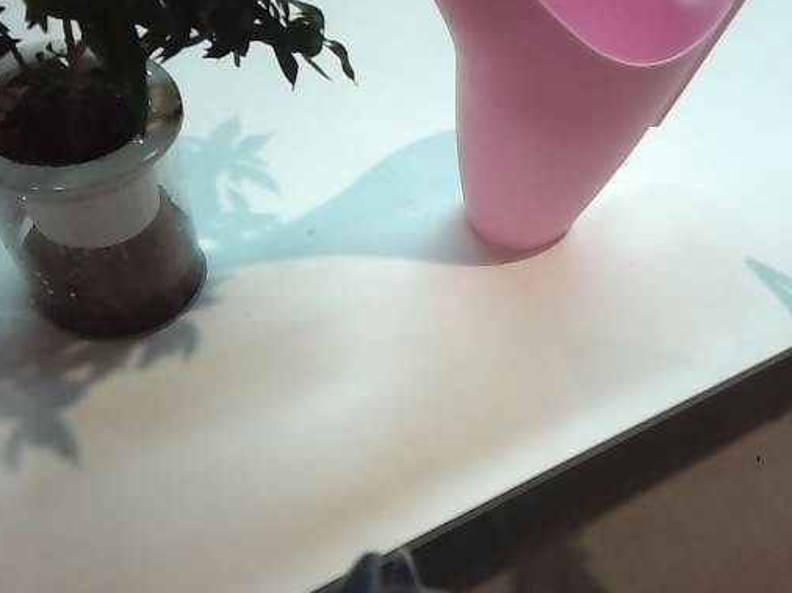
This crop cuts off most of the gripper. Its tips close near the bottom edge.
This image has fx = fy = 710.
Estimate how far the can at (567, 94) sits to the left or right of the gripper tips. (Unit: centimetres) About 6.5 centimetres right, I think.
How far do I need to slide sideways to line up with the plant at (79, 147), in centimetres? 17.7 centimetres left, more or less.
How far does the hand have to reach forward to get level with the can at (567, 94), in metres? About 0.313 metres along the axis.
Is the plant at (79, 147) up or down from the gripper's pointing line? It's down in the gripper's frame.
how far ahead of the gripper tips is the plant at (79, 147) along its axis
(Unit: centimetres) That'd be 27.4 centimetres.
